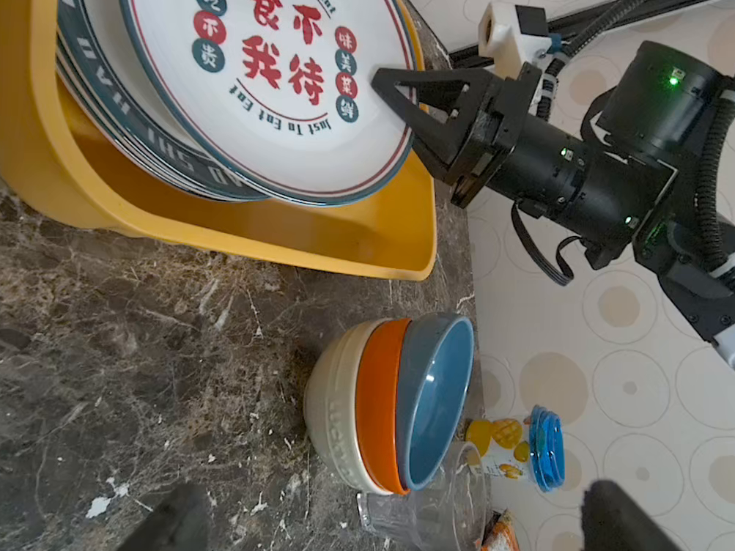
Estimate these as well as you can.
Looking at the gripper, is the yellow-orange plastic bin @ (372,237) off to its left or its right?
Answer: left
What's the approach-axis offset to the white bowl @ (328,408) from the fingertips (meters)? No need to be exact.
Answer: 0.18
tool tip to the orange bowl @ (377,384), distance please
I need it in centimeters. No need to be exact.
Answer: 23
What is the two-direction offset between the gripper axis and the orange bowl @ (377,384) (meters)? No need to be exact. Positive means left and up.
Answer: (0.01, -0.14)
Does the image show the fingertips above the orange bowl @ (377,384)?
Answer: no
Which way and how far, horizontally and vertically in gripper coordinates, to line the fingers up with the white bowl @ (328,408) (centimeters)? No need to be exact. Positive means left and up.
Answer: (4, -16)
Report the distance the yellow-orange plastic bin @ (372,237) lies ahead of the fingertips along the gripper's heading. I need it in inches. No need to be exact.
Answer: 14
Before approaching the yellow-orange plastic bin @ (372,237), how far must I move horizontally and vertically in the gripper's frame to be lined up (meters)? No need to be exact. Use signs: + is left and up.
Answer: (0.01, -0.13)
